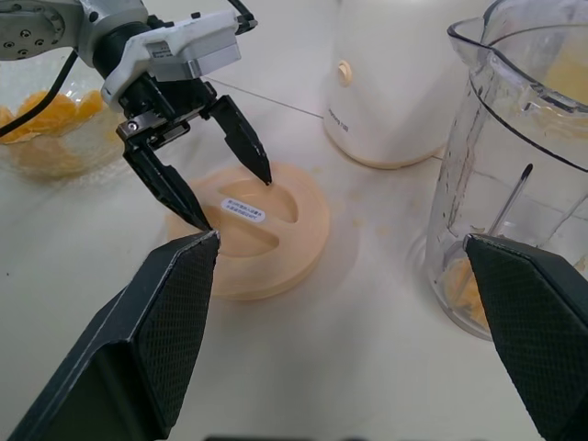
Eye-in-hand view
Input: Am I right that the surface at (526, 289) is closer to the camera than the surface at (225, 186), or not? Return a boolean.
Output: True
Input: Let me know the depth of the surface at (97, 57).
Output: 9.1 inches.
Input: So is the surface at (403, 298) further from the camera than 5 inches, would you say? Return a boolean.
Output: True
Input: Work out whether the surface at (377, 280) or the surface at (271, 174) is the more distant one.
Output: The surface at (271, 174).
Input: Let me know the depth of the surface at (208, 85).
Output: 10.1 inches.
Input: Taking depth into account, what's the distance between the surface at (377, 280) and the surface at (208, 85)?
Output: 7.4 inches.
